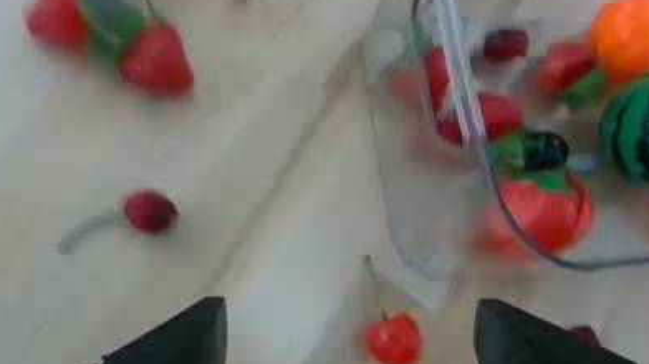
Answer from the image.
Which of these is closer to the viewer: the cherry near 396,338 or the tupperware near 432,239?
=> the cherry
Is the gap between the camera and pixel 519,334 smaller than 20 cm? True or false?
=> true
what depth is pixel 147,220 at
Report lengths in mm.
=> 225 mm
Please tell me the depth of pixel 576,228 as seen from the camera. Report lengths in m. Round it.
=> 0.26 m
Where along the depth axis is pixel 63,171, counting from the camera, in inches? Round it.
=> 9 in
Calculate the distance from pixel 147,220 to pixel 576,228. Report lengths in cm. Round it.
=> 20 cm
